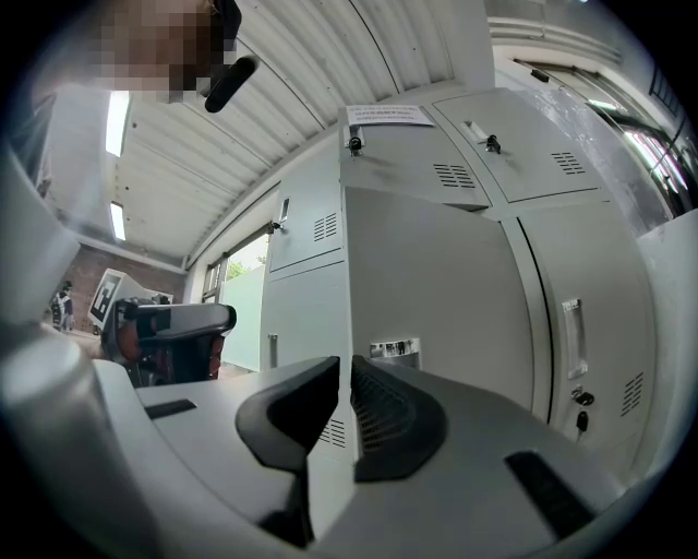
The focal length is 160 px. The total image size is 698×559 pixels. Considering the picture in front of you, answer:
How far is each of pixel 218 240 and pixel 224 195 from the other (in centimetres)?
82.6

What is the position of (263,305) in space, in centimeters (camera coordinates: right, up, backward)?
(-25.0, -7.9, -44.4)

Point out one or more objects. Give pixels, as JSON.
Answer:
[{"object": "small label", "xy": [395, 349]}, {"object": "thin grey sheet-metal door", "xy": [436, 273]}]

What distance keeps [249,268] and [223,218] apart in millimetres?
863

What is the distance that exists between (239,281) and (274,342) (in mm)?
2307

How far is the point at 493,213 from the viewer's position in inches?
8.39

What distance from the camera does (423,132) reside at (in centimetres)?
28.8

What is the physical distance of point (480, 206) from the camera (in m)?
0.222

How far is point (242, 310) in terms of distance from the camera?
1980mm

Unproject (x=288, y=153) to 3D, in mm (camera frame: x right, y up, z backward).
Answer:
(-627, 1276, -1401)

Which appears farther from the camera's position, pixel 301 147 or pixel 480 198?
pixel 301 147

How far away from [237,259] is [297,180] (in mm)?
2550

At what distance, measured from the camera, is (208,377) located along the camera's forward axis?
0.131 m

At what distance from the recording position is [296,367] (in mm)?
83

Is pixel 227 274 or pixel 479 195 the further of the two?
pixel 227 274

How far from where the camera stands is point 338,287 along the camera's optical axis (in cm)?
33.0

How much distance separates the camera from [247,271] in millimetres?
2174

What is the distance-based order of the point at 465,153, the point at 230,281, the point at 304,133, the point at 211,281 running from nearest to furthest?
the point at 465,153, the point at 304,133, the point at 230,281, the point at 211,281
